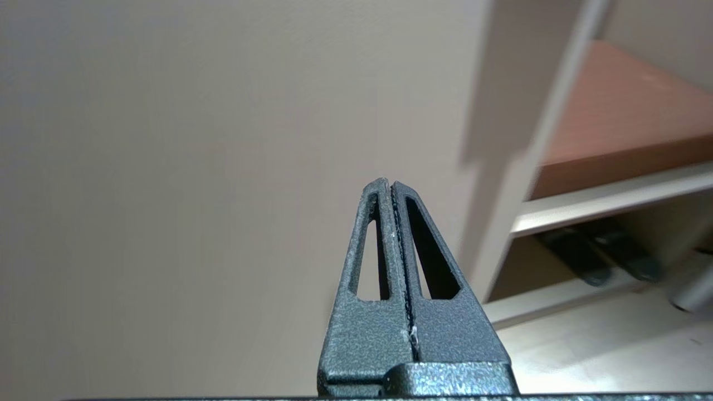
**If I'm looking through this camera, how far away is pixel (550, 372)?**
848 mm

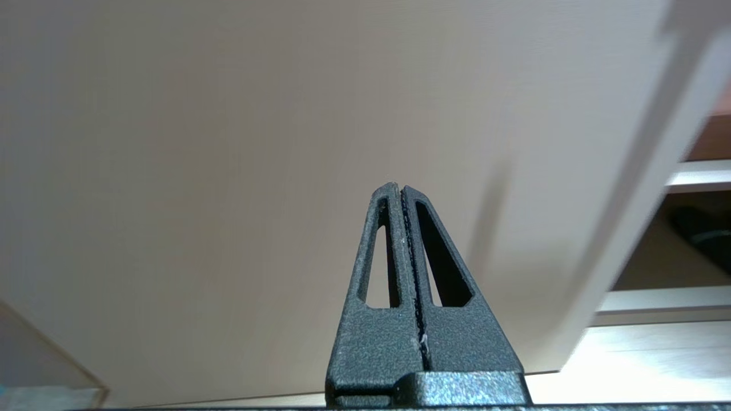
**If I'm looking through this camera, how far away is pixel (128, 258)?**
523 mm

